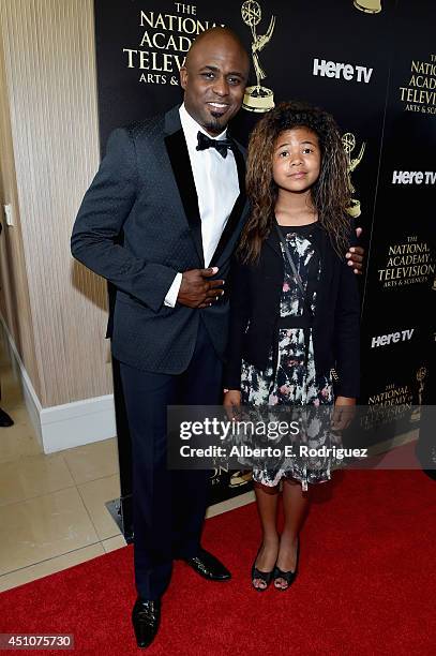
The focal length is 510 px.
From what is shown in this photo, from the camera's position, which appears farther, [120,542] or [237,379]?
[120,542]

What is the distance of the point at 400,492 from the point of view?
8.70 feet

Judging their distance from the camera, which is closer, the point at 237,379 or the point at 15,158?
the point at 237,379

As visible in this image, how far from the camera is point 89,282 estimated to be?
283 centimetres

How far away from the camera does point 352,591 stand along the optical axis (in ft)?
6.62

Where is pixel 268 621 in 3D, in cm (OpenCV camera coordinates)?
(19, 108, 187)

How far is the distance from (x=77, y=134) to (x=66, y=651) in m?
2.22

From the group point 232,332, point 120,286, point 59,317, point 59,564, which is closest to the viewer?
point 120,286

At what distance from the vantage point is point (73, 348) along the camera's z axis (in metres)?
2.91

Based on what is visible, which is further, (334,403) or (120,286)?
(334,403)

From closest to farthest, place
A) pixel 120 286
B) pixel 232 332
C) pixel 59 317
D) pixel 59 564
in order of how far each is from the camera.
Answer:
1. pixel 120 286
2. pixel 232 332
3. pixel 59 564
4. pixel 59 317

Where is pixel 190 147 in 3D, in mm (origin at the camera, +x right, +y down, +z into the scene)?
(-87, -564, 1577)

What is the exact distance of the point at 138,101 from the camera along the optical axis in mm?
1802

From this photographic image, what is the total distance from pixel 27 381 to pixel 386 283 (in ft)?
7.69

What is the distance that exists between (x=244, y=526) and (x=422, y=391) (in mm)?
1416

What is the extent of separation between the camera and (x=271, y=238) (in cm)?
167

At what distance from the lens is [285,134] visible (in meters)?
1.59

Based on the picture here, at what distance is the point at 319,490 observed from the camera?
8.67 feet

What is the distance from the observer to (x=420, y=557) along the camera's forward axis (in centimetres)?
220

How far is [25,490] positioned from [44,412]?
46 cm

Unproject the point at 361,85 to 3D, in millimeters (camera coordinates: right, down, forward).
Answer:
(651, -1101, 2291)

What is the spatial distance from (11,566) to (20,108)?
2.04 metres

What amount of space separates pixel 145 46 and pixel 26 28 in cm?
89
